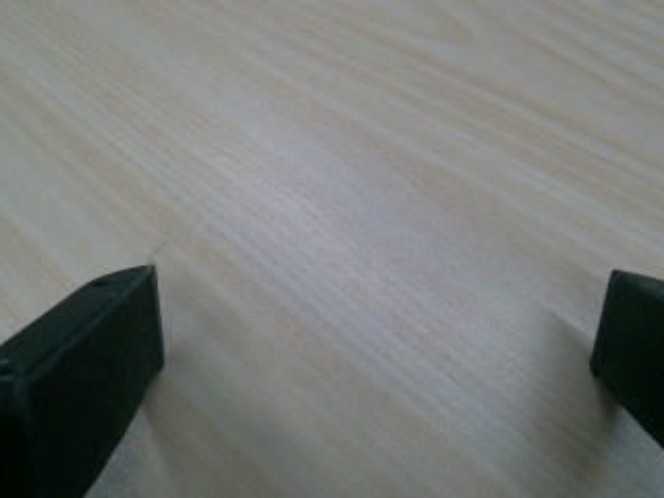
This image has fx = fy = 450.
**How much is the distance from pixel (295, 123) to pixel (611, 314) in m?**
0.091 m.

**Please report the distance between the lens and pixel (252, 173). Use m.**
0.121 m.

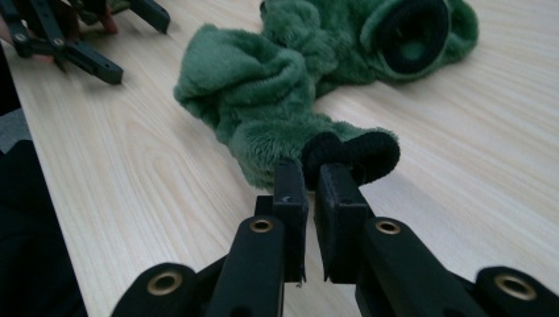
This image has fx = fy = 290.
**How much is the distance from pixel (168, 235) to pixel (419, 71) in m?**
0.187 m.

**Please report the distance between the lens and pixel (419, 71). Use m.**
0.183 m.

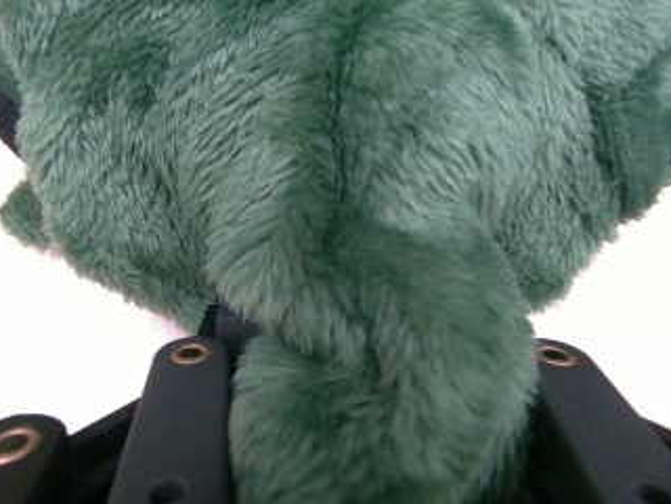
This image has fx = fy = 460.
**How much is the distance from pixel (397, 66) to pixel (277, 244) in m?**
0.036 m.

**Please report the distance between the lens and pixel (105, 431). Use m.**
0.066 m.

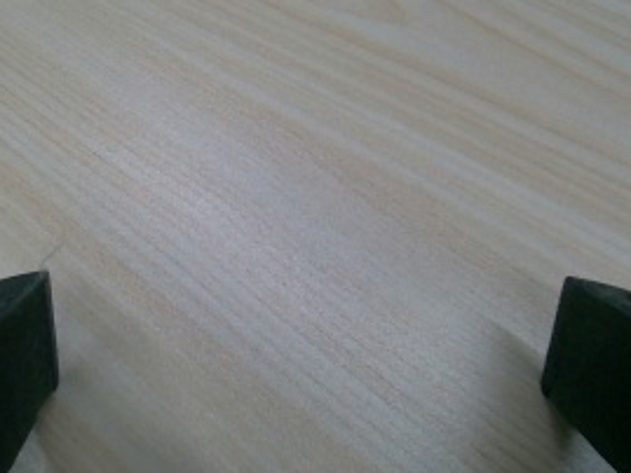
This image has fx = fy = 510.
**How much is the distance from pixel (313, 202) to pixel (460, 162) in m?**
0.038 m.

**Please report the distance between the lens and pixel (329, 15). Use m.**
0.149 m.

